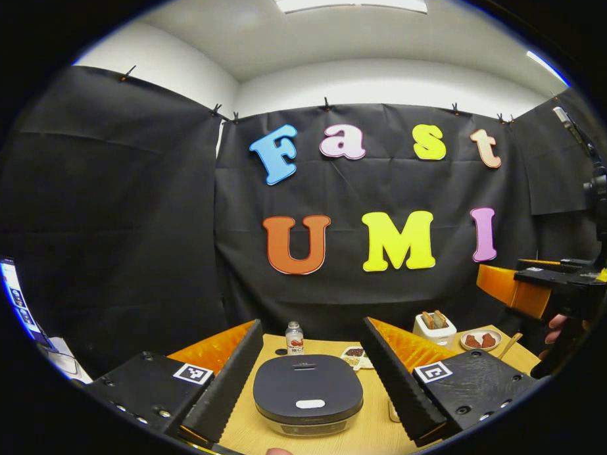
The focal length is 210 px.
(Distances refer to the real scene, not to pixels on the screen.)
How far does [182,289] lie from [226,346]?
867mm

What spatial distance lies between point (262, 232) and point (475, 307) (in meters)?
1.082

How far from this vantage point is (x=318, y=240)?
0.901 metres

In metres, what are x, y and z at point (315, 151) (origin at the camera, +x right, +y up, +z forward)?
(0.051, 0.405, 0.927)

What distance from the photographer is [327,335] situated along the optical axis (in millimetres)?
842

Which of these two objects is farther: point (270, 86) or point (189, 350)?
point (270, 86)

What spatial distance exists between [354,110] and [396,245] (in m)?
0.786

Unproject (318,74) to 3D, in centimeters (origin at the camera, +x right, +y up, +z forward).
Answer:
(8.9, 133.1, 119.7)

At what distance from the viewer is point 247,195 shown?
0.972 meters

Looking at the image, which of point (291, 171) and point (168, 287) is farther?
point (291, 171)

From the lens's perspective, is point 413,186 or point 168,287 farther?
point 413,186

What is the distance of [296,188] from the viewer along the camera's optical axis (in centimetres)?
93.6

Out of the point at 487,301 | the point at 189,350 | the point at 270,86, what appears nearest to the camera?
the point at 189,350

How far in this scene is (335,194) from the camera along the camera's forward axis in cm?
89.9

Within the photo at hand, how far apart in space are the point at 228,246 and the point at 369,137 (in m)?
0.890

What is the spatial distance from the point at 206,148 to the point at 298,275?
833 millimetres

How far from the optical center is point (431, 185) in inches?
31.34

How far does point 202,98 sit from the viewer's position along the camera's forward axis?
1.143 metres

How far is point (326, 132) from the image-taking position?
0.916m

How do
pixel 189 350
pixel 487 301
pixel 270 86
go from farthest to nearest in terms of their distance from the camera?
1. pixel 270 86
2. pixel 487 301
3. pixel 189 350

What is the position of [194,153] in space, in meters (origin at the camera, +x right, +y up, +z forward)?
(-0.526, 0.400, 0.850)

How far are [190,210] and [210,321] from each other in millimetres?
602

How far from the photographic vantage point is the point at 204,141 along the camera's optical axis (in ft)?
2.914
